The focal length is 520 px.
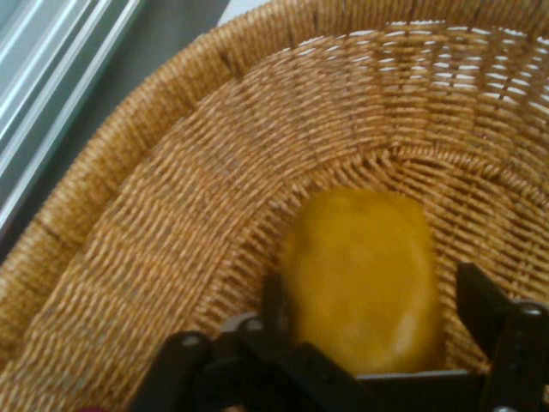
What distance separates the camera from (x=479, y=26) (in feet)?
0.712

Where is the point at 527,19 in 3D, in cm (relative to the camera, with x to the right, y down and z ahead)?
(9.9, -7.3, 20.5)

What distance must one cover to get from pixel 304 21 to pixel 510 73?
9.1 cm

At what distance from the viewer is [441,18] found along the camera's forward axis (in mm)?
219

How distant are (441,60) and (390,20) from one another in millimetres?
30

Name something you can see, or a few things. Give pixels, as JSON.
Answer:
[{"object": "rounded yellow-orange fruit", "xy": [364, 275]}]

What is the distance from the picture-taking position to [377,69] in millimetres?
238

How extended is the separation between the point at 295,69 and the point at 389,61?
0.043 meters

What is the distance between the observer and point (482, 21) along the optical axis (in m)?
0.215

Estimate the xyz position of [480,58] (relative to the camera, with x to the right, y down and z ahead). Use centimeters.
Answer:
(8.9, -6.3, 22.6)

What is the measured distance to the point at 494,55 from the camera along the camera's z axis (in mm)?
223

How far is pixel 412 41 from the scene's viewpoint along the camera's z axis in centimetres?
22.8

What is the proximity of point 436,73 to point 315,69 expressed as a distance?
0.054 meters

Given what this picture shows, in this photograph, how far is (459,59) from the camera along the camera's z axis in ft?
0.751

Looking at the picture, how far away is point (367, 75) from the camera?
9.45 inches
